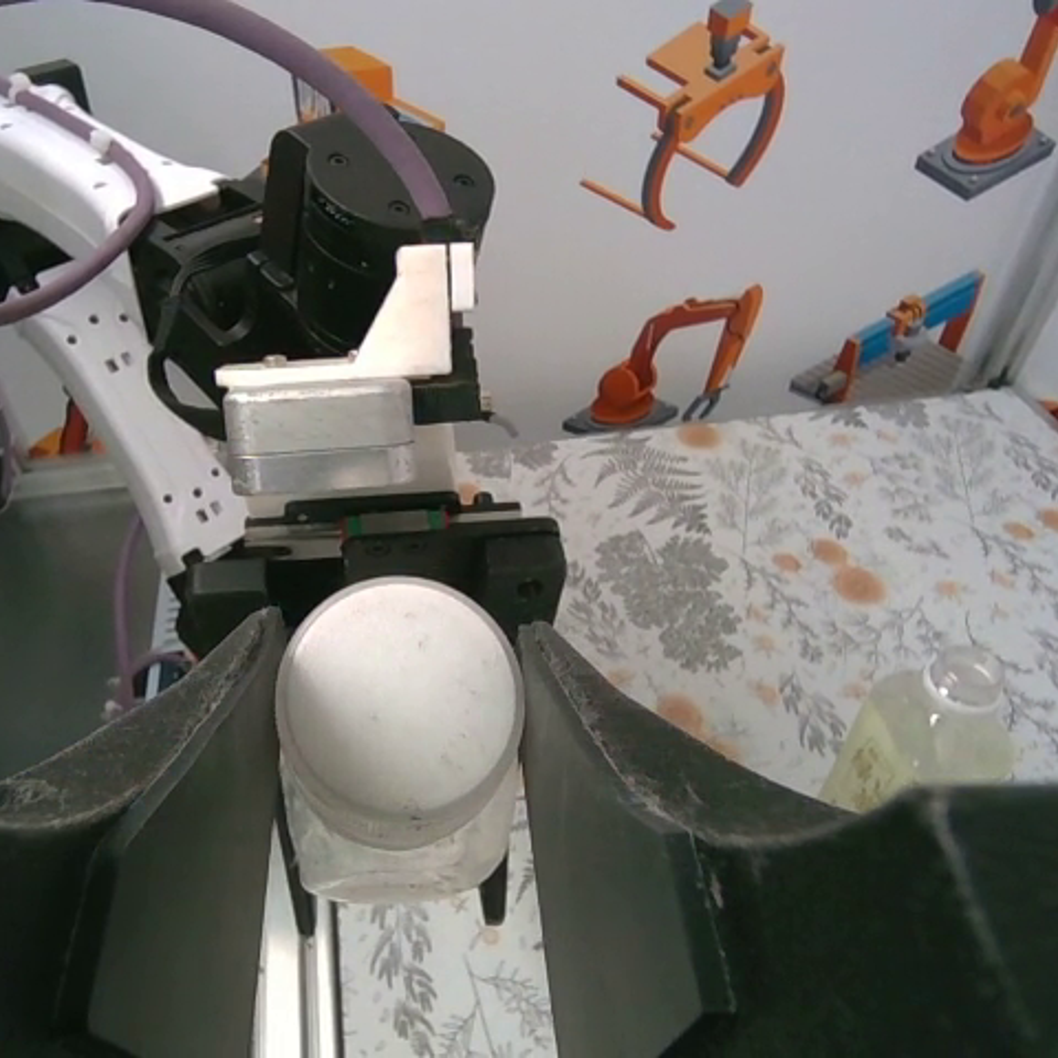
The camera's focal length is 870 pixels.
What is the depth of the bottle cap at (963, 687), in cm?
39.0
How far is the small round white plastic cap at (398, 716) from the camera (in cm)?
13.3
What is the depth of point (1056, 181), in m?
0.791
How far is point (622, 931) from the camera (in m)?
0.078
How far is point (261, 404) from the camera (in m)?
0.189
